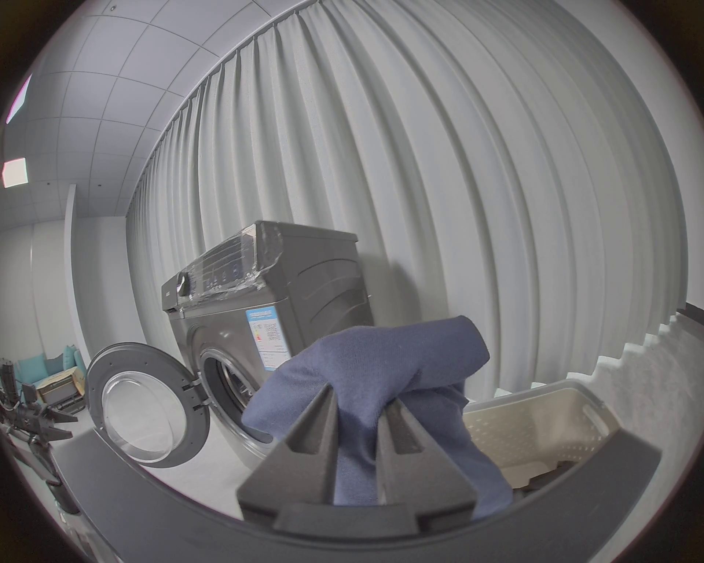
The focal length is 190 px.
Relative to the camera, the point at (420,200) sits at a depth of 0.70 meters.
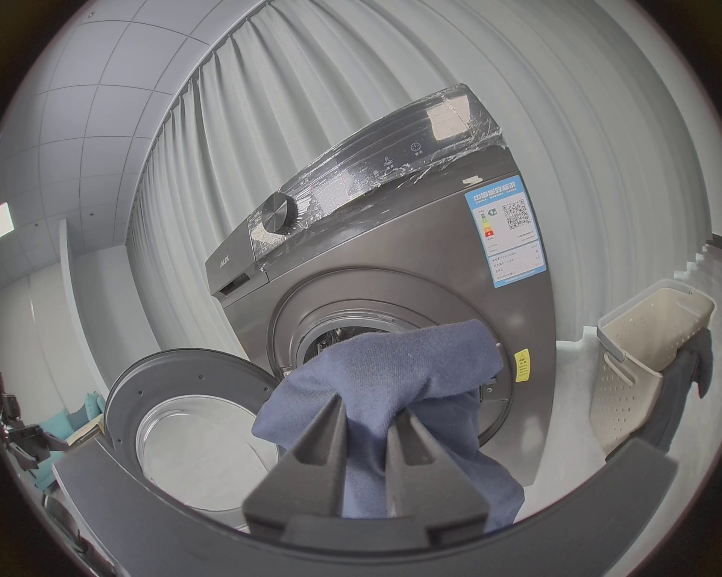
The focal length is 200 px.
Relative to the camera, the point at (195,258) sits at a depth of 1.18 meters.
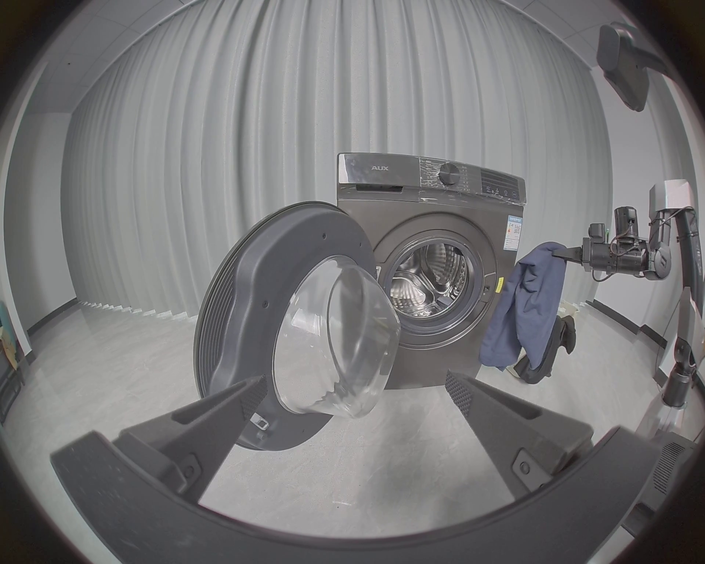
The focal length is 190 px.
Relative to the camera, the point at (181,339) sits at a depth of 0.96 meters.
